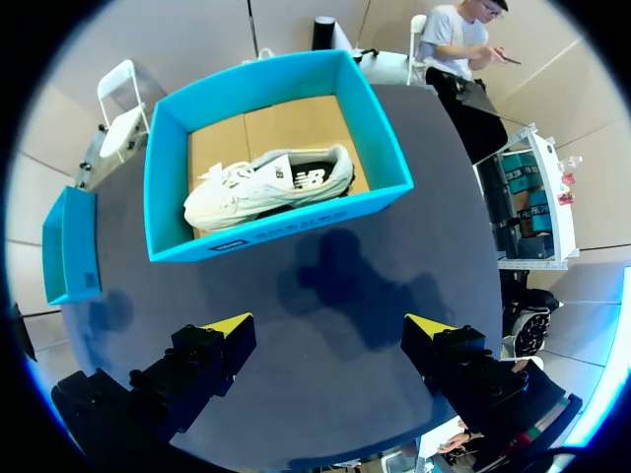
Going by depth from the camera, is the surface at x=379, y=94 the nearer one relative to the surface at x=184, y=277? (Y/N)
N.
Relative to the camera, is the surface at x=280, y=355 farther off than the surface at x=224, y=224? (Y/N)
Y.
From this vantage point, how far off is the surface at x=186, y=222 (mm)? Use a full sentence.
Relative to the camera, the surface at x=186, y=222 sits at a depth of 326 millimetres.
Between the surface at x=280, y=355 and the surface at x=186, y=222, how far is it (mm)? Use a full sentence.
The surface at x=186, y=222 and the surface at x=280, y=355 sit about 310 millimetres from each other.
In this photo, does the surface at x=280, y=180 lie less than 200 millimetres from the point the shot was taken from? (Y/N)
N.
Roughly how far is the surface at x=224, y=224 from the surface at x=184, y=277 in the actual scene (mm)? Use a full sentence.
A string stretched from the surface at x=224, y=224 to the surface at x=184, y=277 would measure 163 millimetres.
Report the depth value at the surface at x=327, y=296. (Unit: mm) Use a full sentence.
Seen from the camera, the surface at x=327, y=296 lies at a depth of 365 millimetres.
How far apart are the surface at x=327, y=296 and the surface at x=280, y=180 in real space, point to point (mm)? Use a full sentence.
The surface at x=327, y=296 and the surface at x=280, y=180 sit about 215 millimetres from each other.
